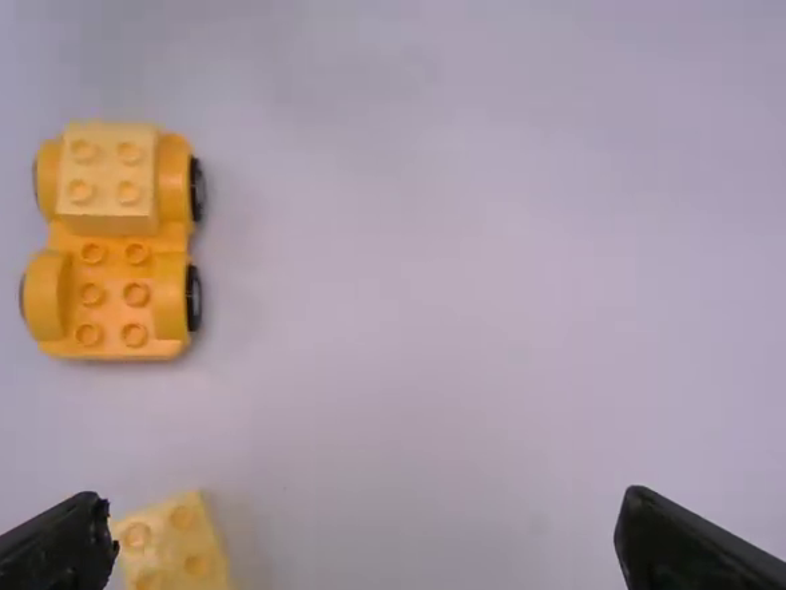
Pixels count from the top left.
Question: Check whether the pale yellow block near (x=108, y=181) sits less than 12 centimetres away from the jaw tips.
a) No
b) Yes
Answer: a)

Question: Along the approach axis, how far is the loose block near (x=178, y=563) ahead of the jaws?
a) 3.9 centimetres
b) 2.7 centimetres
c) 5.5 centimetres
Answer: c)

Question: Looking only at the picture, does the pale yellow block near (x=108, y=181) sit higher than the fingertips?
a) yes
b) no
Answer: a)

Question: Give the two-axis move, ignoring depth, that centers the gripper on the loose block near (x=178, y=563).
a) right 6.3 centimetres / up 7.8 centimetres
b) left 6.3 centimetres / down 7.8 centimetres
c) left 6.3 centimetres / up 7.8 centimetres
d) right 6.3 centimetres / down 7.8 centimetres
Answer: b)

